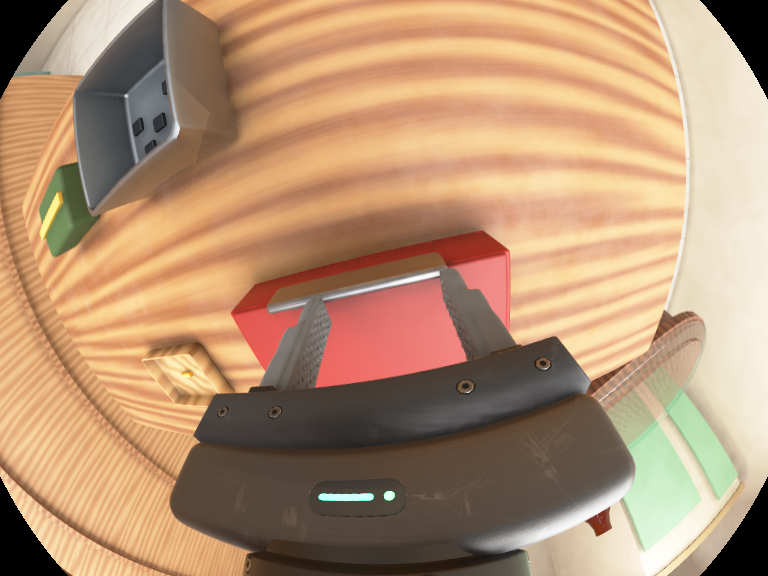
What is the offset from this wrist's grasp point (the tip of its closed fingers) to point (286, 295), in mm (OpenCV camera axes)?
(-64, -1, 10)

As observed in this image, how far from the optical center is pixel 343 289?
0.151 m

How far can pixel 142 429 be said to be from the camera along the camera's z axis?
0.885 m

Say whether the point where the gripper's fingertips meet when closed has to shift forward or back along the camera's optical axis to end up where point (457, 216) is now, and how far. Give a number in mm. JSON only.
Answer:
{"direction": "forward", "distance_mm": 51}

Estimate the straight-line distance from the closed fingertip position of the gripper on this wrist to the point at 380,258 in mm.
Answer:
58

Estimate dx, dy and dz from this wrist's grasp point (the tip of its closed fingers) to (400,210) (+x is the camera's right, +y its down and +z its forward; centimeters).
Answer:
(1.4, -6.9, 4.9)

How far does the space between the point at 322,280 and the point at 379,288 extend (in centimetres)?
4.4

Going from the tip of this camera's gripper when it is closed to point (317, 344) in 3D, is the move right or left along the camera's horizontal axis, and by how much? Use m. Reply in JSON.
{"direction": "left", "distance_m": 0.034}

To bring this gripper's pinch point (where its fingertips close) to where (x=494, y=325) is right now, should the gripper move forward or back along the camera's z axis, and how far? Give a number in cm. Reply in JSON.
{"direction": "back", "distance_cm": 6.2}

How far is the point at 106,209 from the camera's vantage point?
12.0 cm

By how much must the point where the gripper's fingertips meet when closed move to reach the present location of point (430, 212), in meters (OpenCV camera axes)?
(0.039, -0.068, 0.050)

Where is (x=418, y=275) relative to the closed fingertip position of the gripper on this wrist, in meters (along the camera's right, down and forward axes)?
(0.021, -0.013, -0.006)

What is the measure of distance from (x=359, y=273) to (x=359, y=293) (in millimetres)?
18

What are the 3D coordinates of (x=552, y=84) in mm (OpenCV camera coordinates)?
(150, -181, 143)

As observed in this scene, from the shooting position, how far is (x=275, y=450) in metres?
0.050

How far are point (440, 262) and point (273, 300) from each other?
0.361 feet

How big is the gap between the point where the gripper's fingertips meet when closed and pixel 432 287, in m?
0.037

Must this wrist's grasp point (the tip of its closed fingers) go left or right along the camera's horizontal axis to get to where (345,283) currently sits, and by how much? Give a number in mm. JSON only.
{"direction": "left", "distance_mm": 23}

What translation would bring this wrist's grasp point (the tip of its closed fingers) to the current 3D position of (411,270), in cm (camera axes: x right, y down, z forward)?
(1.7, -1.6, -0.3)

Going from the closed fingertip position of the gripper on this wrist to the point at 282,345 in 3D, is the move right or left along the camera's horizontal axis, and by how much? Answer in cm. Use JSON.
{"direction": "left", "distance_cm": 4.7}
